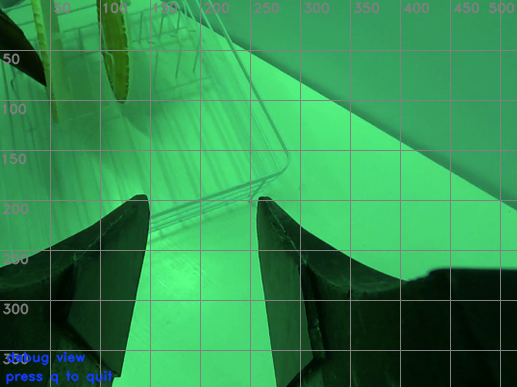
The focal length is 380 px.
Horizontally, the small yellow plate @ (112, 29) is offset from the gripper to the left.
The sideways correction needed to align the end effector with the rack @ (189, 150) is 32 mm to the left.
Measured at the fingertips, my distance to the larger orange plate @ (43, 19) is 308 mm.
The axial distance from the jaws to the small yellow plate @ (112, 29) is 353 mm.
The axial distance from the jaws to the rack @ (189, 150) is 261 mm.
